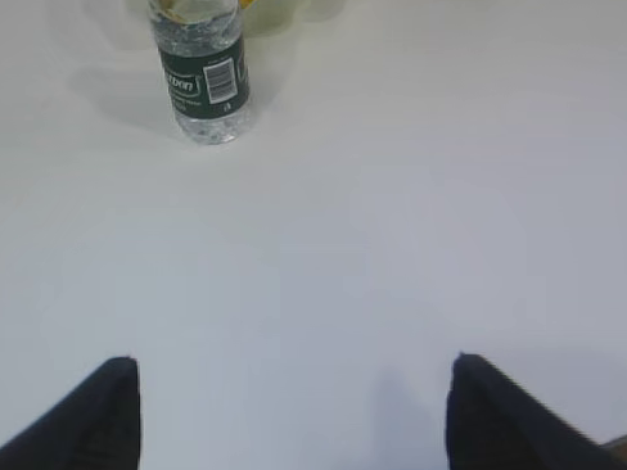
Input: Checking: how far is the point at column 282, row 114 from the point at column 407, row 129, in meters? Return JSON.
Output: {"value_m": 0.097}
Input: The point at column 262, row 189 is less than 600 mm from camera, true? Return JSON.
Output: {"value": true}
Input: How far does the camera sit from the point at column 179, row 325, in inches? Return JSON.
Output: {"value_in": 15.0}
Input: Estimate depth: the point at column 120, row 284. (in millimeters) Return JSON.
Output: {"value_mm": 399}
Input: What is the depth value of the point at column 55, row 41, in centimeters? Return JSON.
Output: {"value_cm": 55.9}
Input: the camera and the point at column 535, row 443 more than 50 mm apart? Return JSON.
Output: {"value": true}
